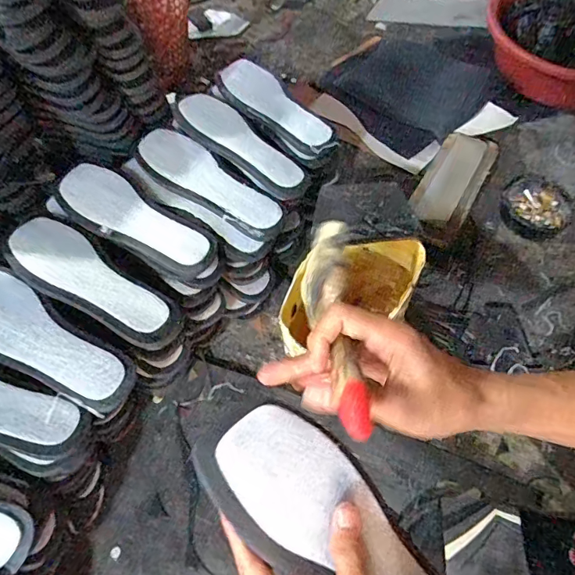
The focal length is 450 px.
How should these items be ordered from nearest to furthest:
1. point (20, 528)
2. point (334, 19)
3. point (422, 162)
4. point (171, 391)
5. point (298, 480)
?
1. point (298, 480)
2. point (20, 528)
3. point (171, 391)
4. point (422, 162)
5. point (334, 19)

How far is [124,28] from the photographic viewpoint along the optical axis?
584mm

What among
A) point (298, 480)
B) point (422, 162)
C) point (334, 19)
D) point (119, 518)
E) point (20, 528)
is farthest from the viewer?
point (334, 19)

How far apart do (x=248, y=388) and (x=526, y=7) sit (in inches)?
32.97

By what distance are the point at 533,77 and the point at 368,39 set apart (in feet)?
1.16

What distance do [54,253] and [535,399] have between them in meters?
0.51

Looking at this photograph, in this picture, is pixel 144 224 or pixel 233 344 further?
pixel 233 344

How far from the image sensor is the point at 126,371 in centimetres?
47.2

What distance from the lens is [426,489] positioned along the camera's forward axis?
52.2 centimetres

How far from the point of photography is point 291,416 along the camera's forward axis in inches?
12.62

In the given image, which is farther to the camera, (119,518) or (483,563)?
(119,518)

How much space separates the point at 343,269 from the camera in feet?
1.07

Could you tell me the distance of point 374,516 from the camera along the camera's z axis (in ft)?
1.05

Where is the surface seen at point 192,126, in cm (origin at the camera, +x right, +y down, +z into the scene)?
(-13.4, -22.9, 63.1)

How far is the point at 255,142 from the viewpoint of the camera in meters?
0.62

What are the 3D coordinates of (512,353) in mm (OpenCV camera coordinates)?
(296, 87, 588)

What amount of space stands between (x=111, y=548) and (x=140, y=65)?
61.7 centimetres

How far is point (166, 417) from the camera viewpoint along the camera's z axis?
580 millimetres

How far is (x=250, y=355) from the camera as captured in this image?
626 millimetres

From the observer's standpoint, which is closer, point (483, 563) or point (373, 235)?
point (483, 563)

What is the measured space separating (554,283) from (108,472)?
656mm

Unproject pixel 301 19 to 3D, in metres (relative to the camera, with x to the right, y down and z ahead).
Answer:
(0.033, -0.606, 1.006)

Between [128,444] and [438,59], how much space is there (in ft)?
2.89
